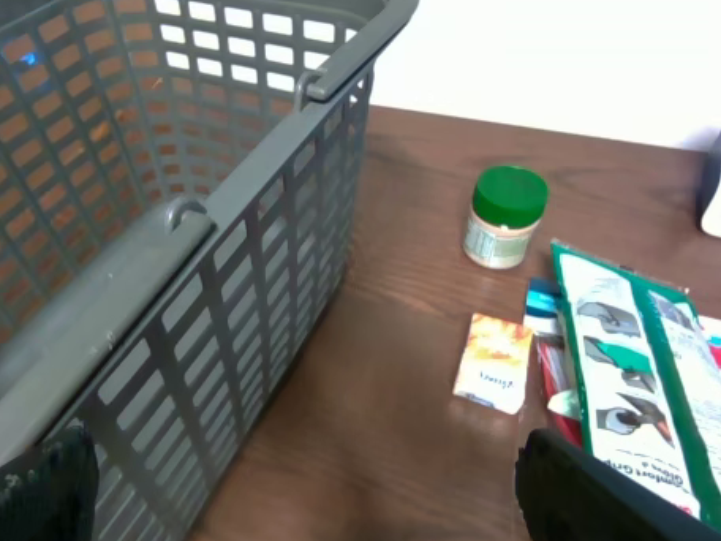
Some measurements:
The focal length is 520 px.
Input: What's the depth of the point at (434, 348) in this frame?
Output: 42.5 cm.
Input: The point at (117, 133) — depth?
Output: 42.5 cm.
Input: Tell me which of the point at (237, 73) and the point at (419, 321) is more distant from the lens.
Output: The point at (419, 321).
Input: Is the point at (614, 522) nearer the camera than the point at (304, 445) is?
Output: Yes.
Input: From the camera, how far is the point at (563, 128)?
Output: 65.5 cm.
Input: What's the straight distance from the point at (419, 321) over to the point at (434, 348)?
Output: 2.9 cm.
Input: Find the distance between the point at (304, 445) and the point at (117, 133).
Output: 30.3 cm.
